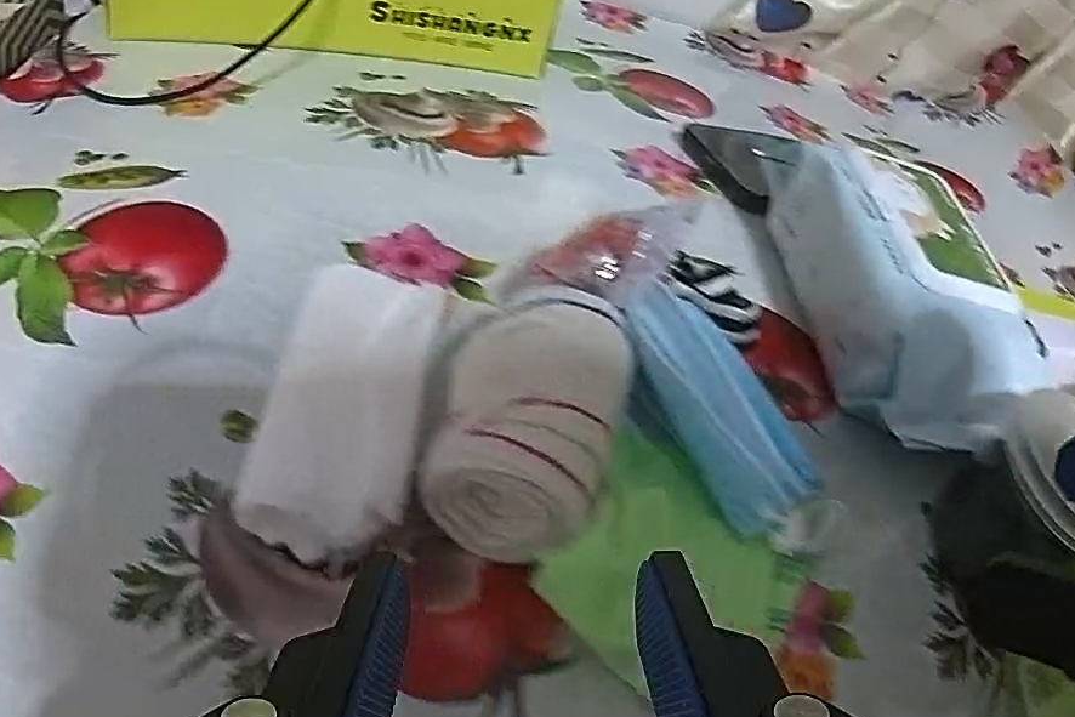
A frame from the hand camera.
Going from the top of the image toward the bottom, which do you get to later: the phone or the blue face mask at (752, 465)?
Options: the blue face mask | the phone
the blue face mask
To tow the phone toward the nearer side edge of the picture, do you pull it right?
Options: no | yes
yes
If a lamp at the camera lit two equally pale objects, which would get less light, the blue face mask or the phone?
Options: the blue face mask | the phone
the phone
Would the blue face mask get closer to the centre if the camera's view shifted right?
Options: no | yes
yes
